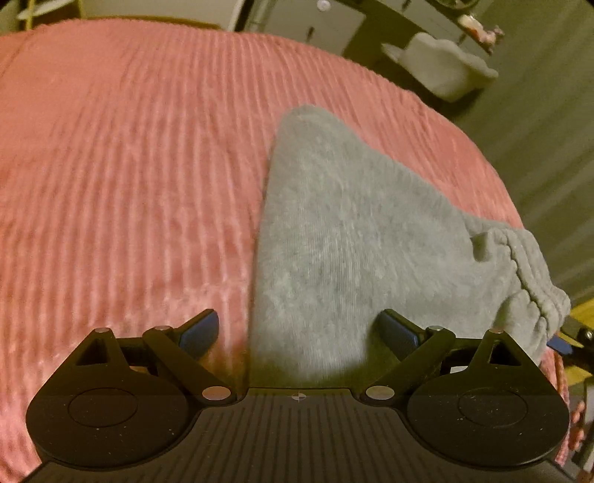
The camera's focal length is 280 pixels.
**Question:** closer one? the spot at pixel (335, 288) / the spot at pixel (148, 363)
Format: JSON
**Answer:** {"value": "spot at pixel (148, 363)"}

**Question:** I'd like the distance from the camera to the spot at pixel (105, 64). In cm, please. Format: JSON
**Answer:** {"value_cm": 19.6}

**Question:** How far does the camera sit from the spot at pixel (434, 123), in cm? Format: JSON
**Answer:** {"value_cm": 43.4}

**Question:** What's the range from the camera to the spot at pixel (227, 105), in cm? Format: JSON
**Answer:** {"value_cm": 23.9}

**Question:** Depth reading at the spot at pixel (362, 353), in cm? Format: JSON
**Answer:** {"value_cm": 13.4}

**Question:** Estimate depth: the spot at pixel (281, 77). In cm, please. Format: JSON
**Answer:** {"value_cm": 30.2}

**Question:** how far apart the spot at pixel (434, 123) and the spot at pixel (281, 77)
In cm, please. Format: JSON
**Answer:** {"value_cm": 30.1}

